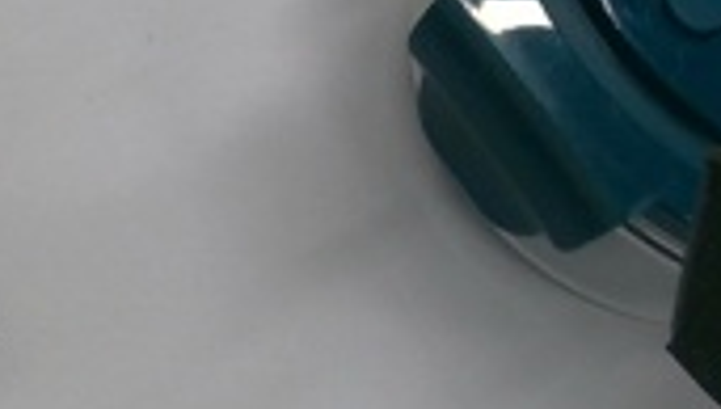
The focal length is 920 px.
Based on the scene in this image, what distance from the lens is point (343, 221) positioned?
21.1 centimetres

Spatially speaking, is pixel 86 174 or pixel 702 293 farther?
pixel 86 174

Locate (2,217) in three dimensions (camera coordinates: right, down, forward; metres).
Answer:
(-0.076, 0.003, 0.187)

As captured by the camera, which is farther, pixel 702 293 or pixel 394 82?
pixel 394 82

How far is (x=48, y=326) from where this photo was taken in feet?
0.59

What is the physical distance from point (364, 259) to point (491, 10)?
2.82 inches

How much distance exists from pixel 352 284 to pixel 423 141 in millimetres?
43

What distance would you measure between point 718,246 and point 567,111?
0.06 m

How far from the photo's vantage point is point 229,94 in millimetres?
215

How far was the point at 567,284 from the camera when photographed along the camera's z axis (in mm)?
221

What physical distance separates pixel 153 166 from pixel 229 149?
0.72 inches

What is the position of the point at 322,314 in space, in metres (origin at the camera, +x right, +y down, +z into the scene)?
(-0.009, 0.024, 0.200)

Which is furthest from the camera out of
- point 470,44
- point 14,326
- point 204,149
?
point 204,149

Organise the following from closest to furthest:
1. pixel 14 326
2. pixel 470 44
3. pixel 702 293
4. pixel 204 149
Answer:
pixel 702 293 → pixel 470 44 → pixel 14 326 → pixel 204 149

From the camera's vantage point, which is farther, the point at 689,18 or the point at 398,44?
the point at 398,44

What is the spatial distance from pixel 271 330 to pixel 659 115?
0.09m

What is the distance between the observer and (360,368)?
198 millimetres

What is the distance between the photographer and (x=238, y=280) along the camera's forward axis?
19.7cm

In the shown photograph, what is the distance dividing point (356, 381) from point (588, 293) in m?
0.06

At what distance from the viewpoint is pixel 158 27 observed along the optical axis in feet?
0.71

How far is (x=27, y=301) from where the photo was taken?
0.595 ft

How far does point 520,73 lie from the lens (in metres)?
0.15

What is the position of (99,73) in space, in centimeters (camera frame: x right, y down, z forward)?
(-6.1, -3.0, 20.7)
